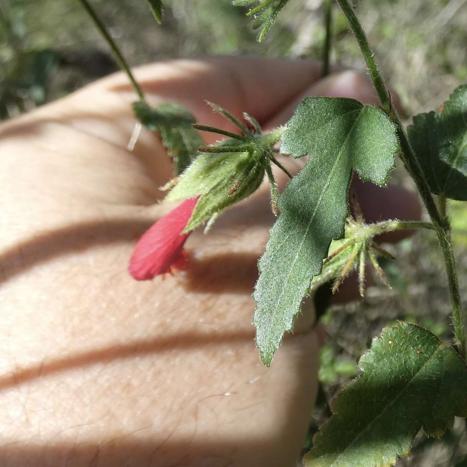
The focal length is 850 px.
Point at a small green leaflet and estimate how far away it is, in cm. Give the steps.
Pixel: (317, 203)
Endpoints: (261, 359), (355, 103)
Apparent size = √((355 - 261)² + (359 - 103)²) = 273 px
Real size ≈ 4.3 cm
Distance from the camera = focal length · real size / apparent size = 850 · 4.3 / 273 = 13.4 cm
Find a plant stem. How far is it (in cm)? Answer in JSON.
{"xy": [411, 167], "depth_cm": 14.0}
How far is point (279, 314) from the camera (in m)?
0.133
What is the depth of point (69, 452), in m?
0.167
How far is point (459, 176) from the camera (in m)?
0.158
